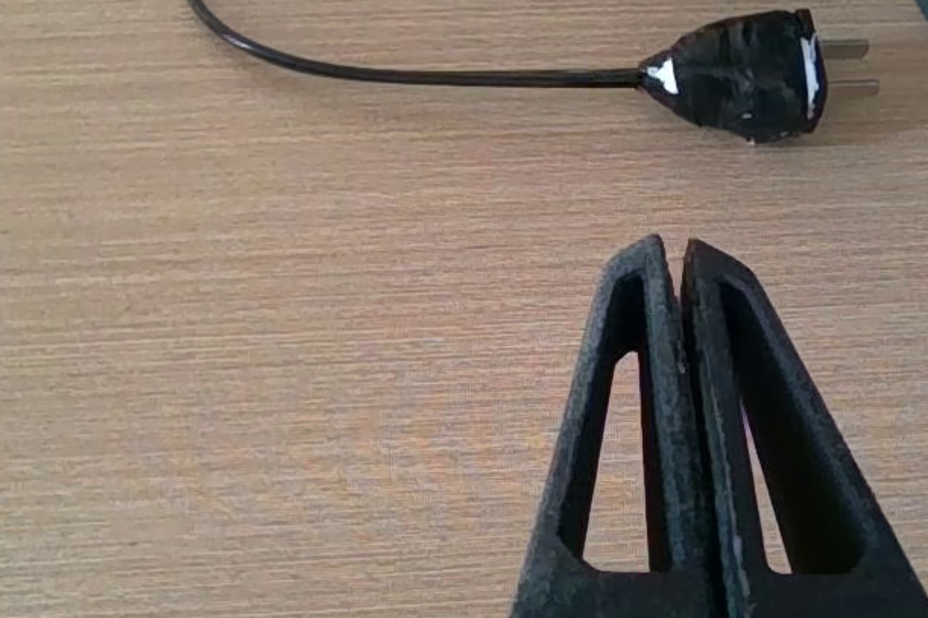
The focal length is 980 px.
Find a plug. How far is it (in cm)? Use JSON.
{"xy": [741, 72], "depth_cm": 22.7}
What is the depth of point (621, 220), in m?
0.235
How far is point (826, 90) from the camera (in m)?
0.230
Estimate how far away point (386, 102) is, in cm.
24.5
